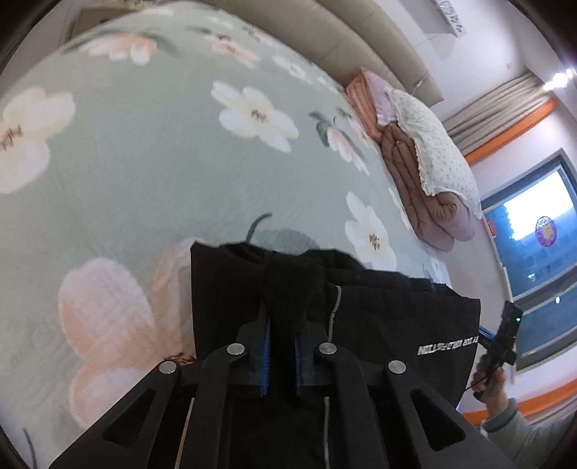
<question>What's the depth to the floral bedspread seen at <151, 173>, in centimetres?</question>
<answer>18.2cm from the camera.</answer>
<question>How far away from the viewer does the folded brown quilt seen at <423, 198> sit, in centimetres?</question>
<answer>Estimated at 71.0cm.</answer>
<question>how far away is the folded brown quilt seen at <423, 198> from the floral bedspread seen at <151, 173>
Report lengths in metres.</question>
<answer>That's roughly 0.849m.</answer>
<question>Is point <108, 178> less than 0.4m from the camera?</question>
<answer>yes</answer>
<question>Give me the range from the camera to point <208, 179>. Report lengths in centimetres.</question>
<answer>I'd estimate 22.5cm.</answer>
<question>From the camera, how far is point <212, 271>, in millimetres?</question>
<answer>150mm, roughly.</answer>
